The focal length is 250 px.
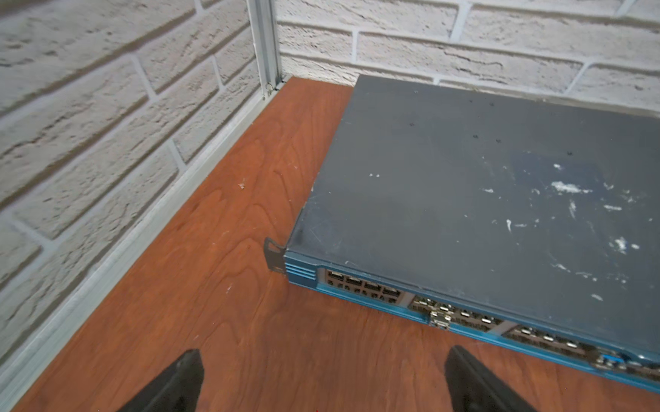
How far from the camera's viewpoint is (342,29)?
0.421 meters

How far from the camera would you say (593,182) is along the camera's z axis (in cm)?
23.8

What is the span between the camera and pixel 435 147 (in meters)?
0.269

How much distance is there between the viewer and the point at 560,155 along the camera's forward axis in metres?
0.261

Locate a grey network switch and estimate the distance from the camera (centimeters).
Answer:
[499,198], 22.6 centimeters

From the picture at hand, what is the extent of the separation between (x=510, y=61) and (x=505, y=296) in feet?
1.174

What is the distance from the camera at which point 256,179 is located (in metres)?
0.301

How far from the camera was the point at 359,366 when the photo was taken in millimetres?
182

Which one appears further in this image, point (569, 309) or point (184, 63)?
point (184, 63)

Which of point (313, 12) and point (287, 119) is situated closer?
point (287, 119)

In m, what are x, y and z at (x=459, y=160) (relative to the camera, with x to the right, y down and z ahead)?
(0.129, -0.042, 0.256)

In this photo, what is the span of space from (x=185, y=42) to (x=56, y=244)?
0.245 m

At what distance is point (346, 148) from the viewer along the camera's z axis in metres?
0.268

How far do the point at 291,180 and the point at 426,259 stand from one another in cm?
17.5

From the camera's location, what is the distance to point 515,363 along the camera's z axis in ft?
0.604

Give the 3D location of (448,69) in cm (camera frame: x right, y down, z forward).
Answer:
(18.7, -20.2, 41.0)

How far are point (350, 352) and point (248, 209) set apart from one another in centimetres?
16.7

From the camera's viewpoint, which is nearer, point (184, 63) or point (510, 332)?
point (510, 332)
